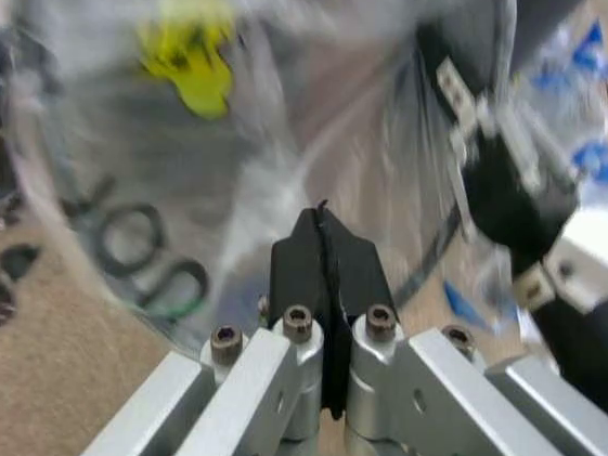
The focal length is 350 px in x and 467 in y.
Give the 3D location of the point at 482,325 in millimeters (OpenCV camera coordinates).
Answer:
(317, 130, 640)

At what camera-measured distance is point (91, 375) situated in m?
0.408

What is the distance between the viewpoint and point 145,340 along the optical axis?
45.1cm

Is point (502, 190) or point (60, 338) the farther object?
point (60, 338)

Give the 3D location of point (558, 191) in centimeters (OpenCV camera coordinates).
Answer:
(12.0, -1.3, 17.2)

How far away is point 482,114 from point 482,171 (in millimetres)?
30

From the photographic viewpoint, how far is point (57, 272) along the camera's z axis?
0.431 m

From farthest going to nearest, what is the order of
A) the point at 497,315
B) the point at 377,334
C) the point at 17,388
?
1. the point at 497,315
2. the point at 17,388
3. the point at 377,334

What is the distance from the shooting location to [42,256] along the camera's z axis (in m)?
0.429

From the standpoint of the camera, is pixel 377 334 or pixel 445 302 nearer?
pixel 377 334

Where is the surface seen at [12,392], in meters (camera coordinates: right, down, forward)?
(-0.322, 0.137, 0.370)

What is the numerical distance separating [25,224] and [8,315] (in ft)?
0.300

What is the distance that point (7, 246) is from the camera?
41.5 cm

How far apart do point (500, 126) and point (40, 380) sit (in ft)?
1.580

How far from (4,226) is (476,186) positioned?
0.522 meters

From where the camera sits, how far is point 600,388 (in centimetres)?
16.5

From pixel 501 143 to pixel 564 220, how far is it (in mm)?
42

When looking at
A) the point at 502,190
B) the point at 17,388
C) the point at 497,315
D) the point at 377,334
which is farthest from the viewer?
the point at 497,315

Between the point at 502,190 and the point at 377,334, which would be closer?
the point at 377,334

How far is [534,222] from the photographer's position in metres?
0.174

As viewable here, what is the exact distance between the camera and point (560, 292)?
0.173 meters

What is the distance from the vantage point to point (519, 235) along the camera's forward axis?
7.10 inches

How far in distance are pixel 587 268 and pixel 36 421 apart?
492mm
